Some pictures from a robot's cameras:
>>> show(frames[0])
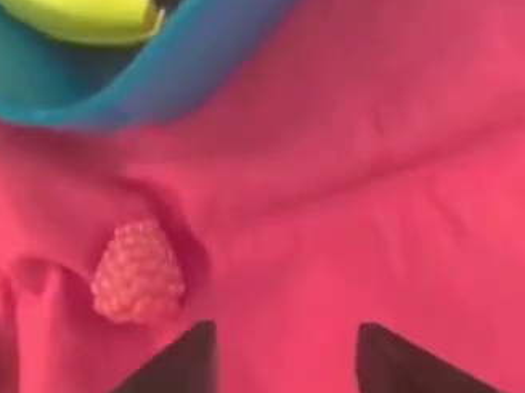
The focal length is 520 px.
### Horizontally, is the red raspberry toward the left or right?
left

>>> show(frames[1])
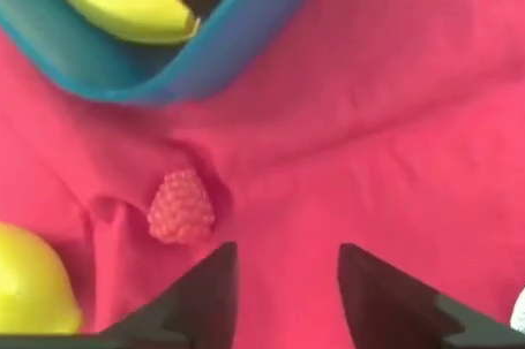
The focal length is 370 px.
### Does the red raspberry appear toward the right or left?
left

